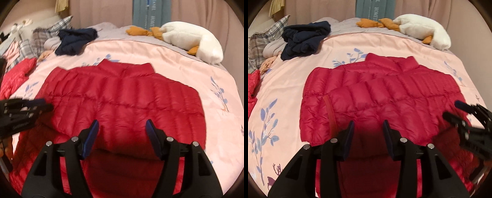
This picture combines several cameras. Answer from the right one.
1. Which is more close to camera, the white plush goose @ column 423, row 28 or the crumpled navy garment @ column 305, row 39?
crumpled navy garment
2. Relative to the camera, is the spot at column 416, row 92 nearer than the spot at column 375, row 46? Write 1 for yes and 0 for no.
1
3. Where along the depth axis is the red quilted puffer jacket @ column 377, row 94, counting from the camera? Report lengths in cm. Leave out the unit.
16.1
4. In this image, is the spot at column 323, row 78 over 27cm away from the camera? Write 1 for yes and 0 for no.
0
